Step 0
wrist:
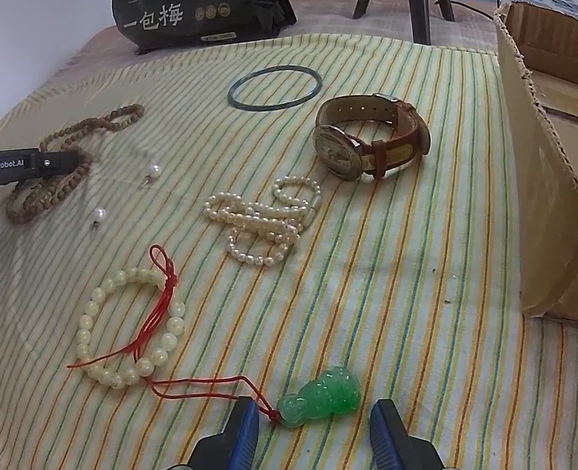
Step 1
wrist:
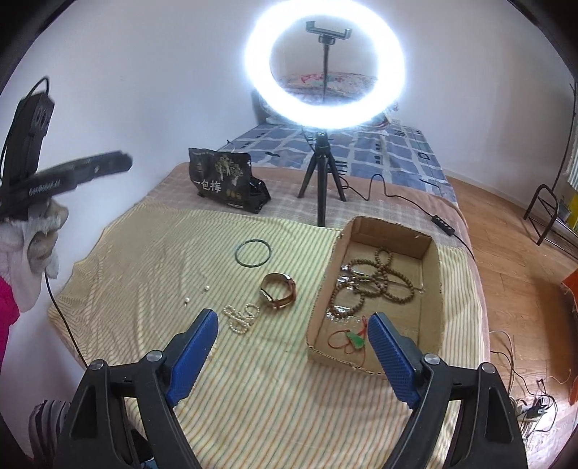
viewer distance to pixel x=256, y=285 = 373 mm
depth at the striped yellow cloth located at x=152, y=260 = 424 mm
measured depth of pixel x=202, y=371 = 271 mm
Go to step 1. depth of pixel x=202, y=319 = 98 mm
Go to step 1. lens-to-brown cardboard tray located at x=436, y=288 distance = 287 mm
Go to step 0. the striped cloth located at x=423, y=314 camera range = 128 mm
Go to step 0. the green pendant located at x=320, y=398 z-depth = 115 mm
